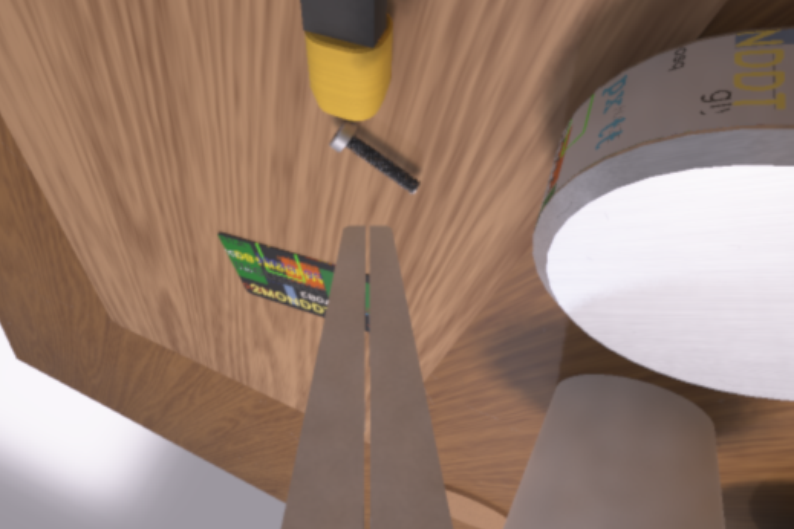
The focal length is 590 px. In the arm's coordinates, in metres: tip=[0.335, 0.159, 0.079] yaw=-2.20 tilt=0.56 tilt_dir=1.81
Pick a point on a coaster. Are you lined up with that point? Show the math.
Coaster: at (475, 509)
Where the gripper would land: (441, 81)
Gap right in the image ≈ 0.073 m
Gap up in the image ≈ -0.411 m
Image right, in the arm's axes = (cos(yaw), sin(yaw)) = (cos(-2.20), sin(-2.20)) = (-0.589, -0.808)
Image up, in the arm's axes = (-sin(yaw), cos(yaw)) = (0.808, -0.589)
Move = gap right * image right + gap up * image up = 0.073 * (-0.589, -0.808) + (-0.411) * (0.808, -0.589) = (-0.375, 0.183) m
Target = tip + move = (0.335, 0.159) + (-0.375, 0.183) = (-0.040, 0.342) m
Distance to move = sqrt((-0.375)^2 + 0.183^2) = 0.417 m
Lined up (within 0.02 m)? 0.417 >= 0.02, so no
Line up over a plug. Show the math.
Plug: at (346, 28)
Where the gripper would land: (441, 81)
Gap right in the image ≈ -0.019 m
Gap up in the image ≈ 0.022 m
Image right, in the arm's axes = (cos(yaw), sin(yaw)) = (cos(-2.20), sin(-2.20)) = (-0.589, -0.808)
Image up, in the arm's axes = (-sin(yaw), cos(yaw)) = (0.808, -0.589)
Move = gap right * image right + gap up * image up = -0.019 * (-0.589, -0.808) + 0.022 * (0.808, -0.589) = (0.029, 0.002) m
Target = tip + move = (0.335, 0.159) + (0.029, 0.002) = (0.364, 0.161) m
Distance to move = sqrt(0.029^2 + 0.002^2) = 0.029 m
Lined up already (within 0.02 m)? 0.029 >= 0.02, so no
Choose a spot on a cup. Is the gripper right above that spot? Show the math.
Cup: at (614, 517)
Where the gripper would land: (441, 81)
Gap right in the image ≈ 0.088 m
Gap up in the image ≈ -0.114 m
Image right, in the arm's axes = (cos(yaw), sin(yaw)) = (cos(-2.20), sin(-2.20)) = (-0.589, -0.808)
Image up, in the arm's axes = (-sin(yaw), cos(yaw)) = (0.808, -0.589)
Move = gap right * image right + gap up * image up = 0.088 * (-0.589, -0.808) + (-0.114) * (0.808, -0.589) = (-0.144, -0.004) m
Target = tip + move = (0.335, 0.159) + (-0.144, -0.004) = (0.191, 0.155) m
Distance to move = sqrt((-0.144)^2 + (-0.004)^2) = 0.144 m
Lined up (within 0.02 m)? 0.144 >= 0.02, so no
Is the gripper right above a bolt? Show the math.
Bolt: at (372, 156)
Where the gripper would land: (441, 81)
Gap right in the image ≈ -0.016 m
Gap up in the image ≈ -0.029 m
Image right, in the arm's axes = (cos(yaw), sin(yaw)) = (cos(-2.20), sin(-2.20)) = (-0.589, -0.808)
Image up, in the arm's axes = (-sin(yaw), cos(yaw)) = (0.808, -0.589)
Move = gap right * image right + gap up * image up = -0.016 * (-0.589, -0.808) + (-0.029) * (0.808, -0.589) = (-0.014, 0.030) m
Target = tip + move = (0.335, 0.159) + (-0.014, 0.030) = (0.321, 0.189) m
Distance to move = sqrt((-0.014)^2 + 0.030^2) = 0.033 m
Lined up (within 0.02 m)? 0.033 >= 0.02, so no
